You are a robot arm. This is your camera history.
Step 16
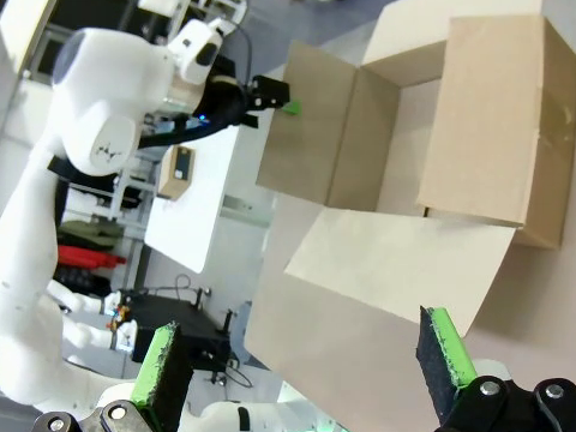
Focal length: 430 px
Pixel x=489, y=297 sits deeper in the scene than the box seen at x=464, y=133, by 0.066 meters.
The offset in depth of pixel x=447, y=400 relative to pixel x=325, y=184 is -0.573 meters.
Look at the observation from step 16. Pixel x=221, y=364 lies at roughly 2.729 meters from the camera.
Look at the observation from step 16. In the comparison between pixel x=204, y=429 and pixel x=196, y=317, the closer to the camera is pixel x=204, y=429.
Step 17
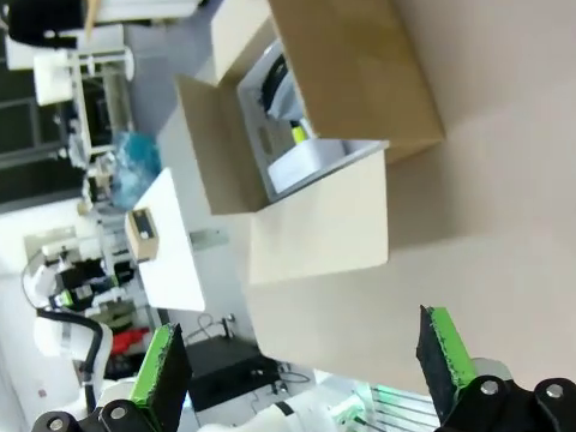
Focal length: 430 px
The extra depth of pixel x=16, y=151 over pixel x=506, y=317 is 4.116 meters.
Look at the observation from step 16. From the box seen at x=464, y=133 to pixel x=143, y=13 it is 5.404 meters.
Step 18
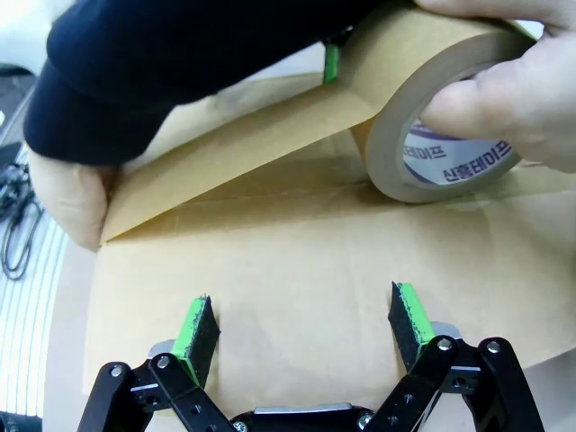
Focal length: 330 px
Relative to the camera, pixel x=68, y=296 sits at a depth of 0.292 meters.
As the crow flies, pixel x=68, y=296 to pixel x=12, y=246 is 0.413 meters.
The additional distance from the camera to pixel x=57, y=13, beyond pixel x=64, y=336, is 0.116 meters.
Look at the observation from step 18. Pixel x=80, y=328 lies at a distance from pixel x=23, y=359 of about 0.298 meters.
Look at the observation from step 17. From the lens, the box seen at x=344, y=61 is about 0.443 meters away.
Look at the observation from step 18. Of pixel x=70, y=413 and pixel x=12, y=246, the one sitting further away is pixel x=12, y=246.
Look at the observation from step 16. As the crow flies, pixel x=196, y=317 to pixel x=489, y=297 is 2.809 meters.
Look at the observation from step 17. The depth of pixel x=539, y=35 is 0.359 meters.
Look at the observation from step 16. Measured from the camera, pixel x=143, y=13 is 4.836 meters away.
